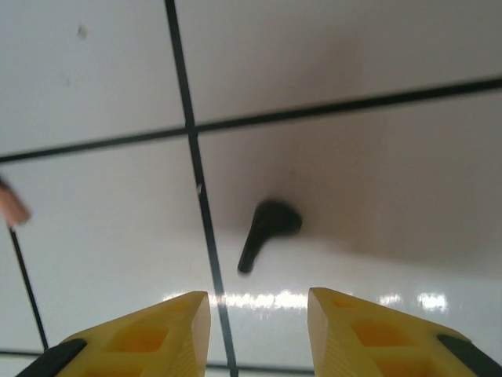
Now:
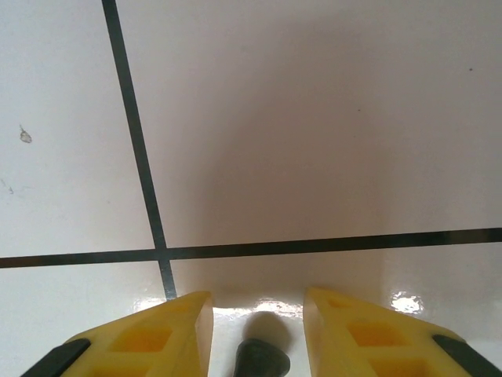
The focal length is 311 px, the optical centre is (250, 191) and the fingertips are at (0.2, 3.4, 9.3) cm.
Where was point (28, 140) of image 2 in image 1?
[83, 37]
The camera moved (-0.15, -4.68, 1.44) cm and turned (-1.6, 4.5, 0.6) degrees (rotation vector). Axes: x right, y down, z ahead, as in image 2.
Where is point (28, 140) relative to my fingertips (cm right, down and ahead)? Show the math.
In image 1: (83, 37)
Lens distortion: small
Corrected for the turn = (83, 37) rotated by (1.6, -4.5, -0.6) degrees = (45, 20)
Disparity in y = 20 - 140 = -120 px
Pixels from centre = 20 - 191 = -171 px
Depth = (focal length * move down - pixels from centre * move ahead) / disparity = (311 * (-4.68) - (-171) * 1.44) / (-120) = (-1455.48 - (-246.24)) / (-120) = -1209.24 / (-120) = 10.1 cm
Right of the camera = (x - centre x) * depth / focal length = (28 - 250) * 10.1 / 311 = -7.2 cm
Down from the camera = (y - centre y) * depth / focal length = (140 - 191) * 10.1 / 311 = -1.7 cm
From the fingertips = (right, down, depth) - fingertips = (-7.2, -1.7, 10.1) - (0.2, 3.4, 9.3) = (-7.4, -5.1, 0.8) cm
Between the fingers? no
